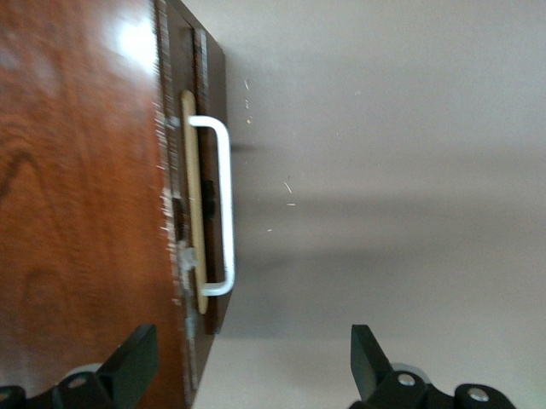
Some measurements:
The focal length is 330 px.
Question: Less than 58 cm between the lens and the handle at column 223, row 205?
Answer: Yes

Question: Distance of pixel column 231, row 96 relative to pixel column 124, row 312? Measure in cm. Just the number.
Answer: 28.2

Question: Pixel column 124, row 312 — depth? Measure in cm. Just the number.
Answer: 26.4

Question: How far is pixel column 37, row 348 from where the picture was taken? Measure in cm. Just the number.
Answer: 27.4

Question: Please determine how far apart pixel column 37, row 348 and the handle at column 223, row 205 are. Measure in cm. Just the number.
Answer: 19.5

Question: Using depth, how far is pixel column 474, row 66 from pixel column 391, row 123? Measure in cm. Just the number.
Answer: 12.0

